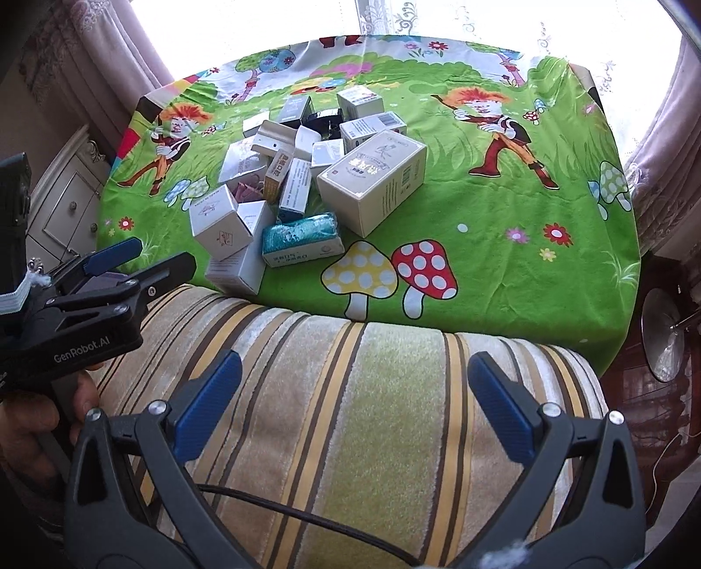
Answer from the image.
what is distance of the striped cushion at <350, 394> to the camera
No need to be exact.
5 inches
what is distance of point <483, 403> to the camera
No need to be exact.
3 inches
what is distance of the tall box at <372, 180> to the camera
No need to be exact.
8 inches
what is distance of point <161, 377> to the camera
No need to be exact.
5 inches
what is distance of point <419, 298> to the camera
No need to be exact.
8 inches
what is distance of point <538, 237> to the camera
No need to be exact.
9 inches
